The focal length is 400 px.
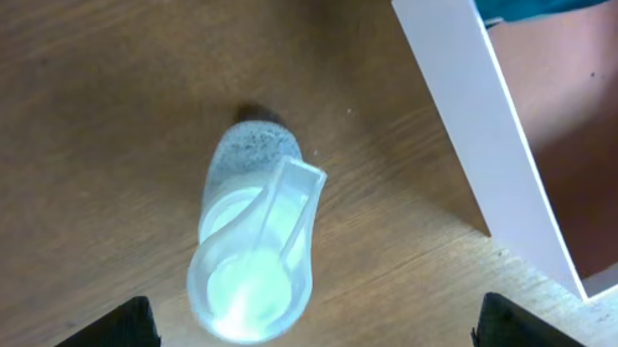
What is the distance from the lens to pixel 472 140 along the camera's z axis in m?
0.247

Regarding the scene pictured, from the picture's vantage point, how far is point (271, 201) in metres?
0.108

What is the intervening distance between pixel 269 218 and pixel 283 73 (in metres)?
0.172

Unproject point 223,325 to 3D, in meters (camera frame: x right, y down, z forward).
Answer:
(-0.024, 0.044, 0.116)

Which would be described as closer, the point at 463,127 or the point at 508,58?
the point at 463,127

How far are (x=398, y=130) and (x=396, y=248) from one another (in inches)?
3.43

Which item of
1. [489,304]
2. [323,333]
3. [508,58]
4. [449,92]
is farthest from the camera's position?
[323,333]

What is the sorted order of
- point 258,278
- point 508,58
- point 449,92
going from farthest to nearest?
point 508,58
point 449,92
point 258,278

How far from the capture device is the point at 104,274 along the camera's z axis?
11.07 inches

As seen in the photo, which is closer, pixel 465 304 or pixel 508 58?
pixel 508 58

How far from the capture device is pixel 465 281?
0.307m

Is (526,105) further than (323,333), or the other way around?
(323,333)

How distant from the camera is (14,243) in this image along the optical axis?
0.892 feet

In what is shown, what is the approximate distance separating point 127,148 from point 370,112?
0.532 ft

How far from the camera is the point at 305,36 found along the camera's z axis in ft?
0.851

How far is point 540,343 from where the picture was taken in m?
0.068

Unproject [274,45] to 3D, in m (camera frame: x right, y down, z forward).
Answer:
(-0.022, -0.082, 0.259)

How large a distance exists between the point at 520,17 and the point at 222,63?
17.1 cm

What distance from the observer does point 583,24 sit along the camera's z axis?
0.272 meters

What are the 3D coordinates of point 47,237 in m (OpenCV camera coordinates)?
(-0.175, 0.043, 0.273)

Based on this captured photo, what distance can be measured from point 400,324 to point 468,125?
0.534ft

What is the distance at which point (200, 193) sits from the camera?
10.81 inches

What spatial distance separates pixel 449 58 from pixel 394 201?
108 millimetres
